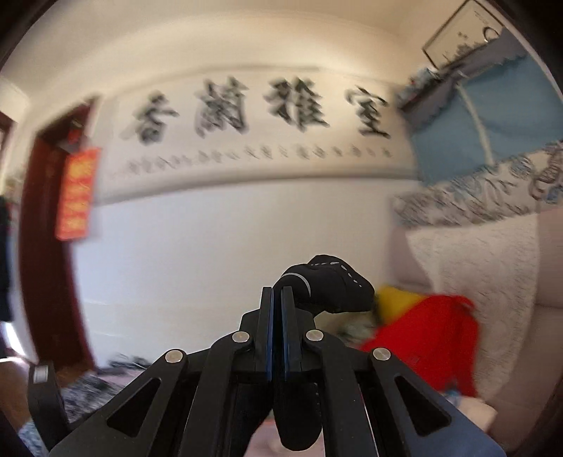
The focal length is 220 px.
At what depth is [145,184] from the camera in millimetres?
897

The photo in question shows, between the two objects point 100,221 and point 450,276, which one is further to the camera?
point 100,221

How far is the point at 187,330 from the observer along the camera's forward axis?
2.851 feet

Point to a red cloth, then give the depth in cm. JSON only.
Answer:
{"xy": [429, 330], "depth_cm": 48.6}

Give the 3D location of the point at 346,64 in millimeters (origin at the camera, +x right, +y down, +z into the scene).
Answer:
(455, -1128, 1015)

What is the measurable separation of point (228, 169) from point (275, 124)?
0.323 m

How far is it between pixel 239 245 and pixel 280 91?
83.4 cm

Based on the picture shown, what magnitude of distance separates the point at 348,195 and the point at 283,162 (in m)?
0.336

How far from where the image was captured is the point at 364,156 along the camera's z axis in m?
0.986

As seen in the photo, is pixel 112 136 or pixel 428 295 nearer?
pixel 428 295

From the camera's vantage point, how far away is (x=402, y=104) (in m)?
0.975

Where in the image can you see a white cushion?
(486, 281)

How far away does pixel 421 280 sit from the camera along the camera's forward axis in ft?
2.291

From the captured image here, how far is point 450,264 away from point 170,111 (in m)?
1.419

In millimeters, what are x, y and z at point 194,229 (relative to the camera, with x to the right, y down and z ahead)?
(-362, -39, 903)

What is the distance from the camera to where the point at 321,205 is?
95.1cm

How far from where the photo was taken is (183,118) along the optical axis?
3.029 feet

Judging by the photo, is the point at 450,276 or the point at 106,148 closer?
the point at 450,276

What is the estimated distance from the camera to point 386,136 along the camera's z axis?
100.6 cm
